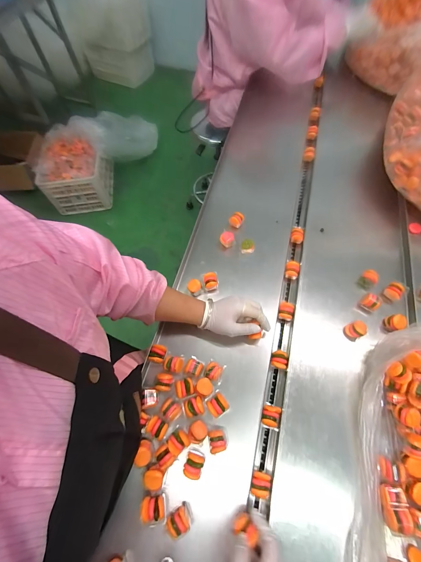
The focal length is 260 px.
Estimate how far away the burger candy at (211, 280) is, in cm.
57.1
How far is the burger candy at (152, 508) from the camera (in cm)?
39.4
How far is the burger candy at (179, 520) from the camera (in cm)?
39.6
